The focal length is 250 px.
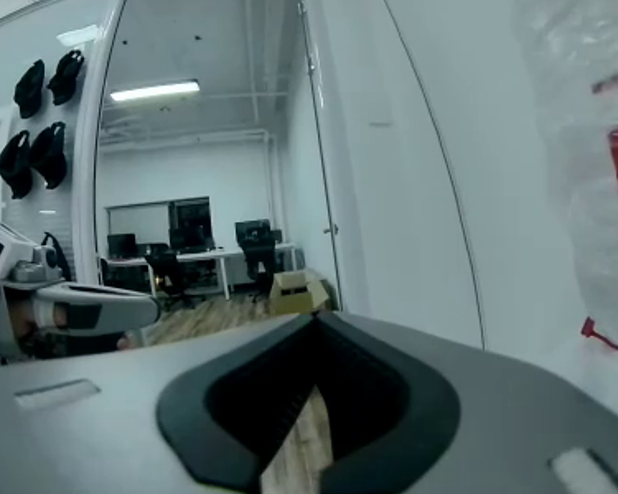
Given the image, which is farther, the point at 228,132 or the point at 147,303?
the point at 228,132

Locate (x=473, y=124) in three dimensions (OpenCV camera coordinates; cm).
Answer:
(42.3, -29.6, 50.2)

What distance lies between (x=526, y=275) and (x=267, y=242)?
339.5cm

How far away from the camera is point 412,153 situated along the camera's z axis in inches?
30.91

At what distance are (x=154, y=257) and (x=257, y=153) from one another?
2.447 m

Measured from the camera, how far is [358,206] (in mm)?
864

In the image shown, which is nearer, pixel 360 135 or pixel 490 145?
pixel 490 145

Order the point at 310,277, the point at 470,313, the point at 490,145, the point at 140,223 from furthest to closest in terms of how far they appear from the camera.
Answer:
the point at 140,223 > the point at 310,277 > the point at 470,313 > the point at 490,145

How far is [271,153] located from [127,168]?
9.035 ft

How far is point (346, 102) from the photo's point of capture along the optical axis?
825 mm

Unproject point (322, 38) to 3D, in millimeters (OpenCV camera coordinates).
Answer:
(48, -851, 791)

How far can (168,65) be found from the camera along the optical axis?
2668 mm

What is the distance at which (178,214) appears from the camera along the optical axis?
13.650 ft

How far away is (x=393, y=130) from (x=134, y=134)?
4.929m

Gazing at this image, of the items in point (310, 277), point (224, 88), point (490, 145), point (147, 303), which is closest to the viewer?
point (147, 303)

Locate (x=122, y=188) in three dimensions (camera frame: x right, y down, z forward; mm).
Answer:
(-3481, -938, 3932)

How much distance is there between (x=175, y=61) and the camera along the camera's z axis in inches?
104.08

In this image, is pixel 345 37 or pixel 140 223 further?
pixel 140 223

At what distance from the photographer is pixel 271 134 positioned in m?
4.185

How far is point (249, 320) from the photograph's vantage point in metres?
3.143

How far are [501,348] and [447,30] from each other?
886mm

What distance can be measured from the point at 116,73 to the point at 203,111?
1.537 m

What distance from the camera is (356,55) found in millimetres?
810
